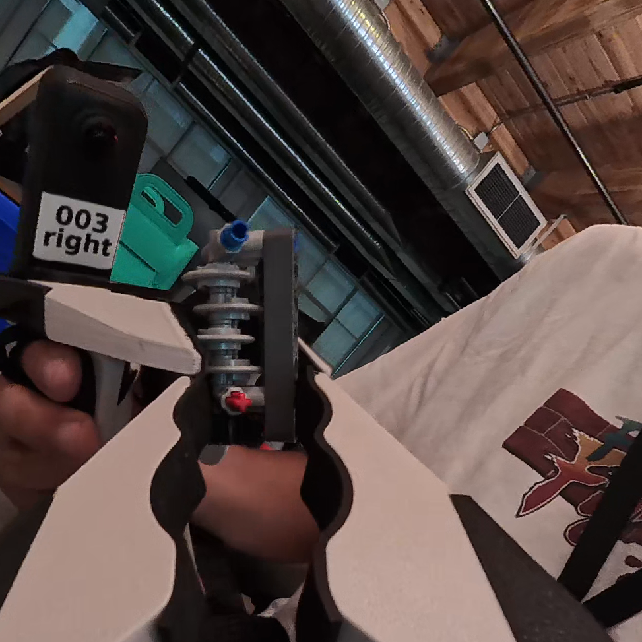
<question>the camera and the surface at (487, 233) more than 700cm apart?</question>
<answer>no</answer>
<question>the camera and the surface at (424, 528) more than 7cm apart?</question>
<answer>yes</answer>
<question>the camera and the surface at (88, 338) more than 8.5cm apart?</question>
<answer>yes</answer>
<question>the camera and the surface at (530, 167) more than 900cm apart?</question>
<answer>no</answer>
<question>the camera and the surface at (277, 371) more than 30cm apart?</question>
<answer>no</answer>
